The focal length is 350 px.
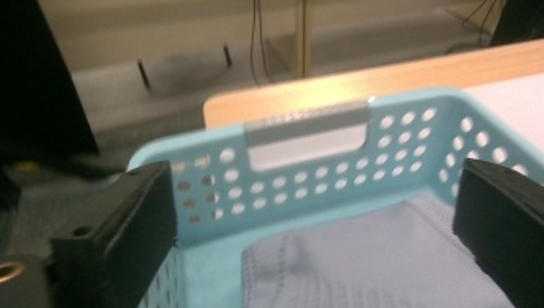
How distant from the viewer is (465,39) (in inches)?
71.99

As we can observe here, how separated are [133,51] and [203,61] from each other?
0.522m

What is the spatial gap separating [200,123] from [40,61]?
1.966 feet

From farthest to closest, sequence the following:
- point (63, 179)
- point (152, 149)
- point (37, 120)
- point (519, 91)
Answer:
point (63, 179) → point (37, 120) → point (519, 91) → point (152, 149)

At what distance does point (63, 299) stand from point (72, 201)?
1.243 m

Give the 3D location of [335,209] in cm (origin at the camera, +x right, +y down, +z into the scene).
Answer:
(4.8, 4.2, 25.9)

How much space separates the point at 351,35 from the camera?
1886 mm

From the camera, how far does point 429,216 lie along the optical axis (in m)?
0.179

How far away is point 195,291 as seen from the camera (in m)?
0.221

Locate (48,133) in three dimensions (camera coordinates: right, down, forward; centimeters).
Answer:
(-66.9, -6.2, 105.0)

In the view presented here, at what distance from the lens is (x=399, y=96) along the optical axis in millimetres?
222

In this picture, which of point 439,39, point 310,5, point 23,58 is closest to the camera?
point 23,58

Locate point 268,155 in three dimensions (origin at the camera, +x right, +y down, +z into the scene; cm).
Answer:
(-0.3, 0.1, 29.8)

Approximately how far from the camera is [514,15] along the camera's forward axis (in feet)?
4.107

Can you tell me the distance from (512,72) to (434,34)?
5.423ft

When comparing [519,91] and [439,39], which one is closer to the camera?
[519,91]

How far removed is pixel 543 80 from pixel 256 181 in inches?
13.90

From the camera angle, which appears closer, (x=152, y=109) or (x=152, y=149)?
(x=152, y=149)

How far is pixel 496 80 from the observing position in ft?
1.356

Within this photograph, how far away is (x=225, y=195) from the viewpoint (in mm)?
230

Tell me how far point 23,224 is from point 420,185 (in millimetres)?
1224

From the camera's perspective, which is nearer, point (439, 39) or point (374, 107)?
point (374, 107)

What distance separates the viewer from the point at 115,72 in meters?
1.712
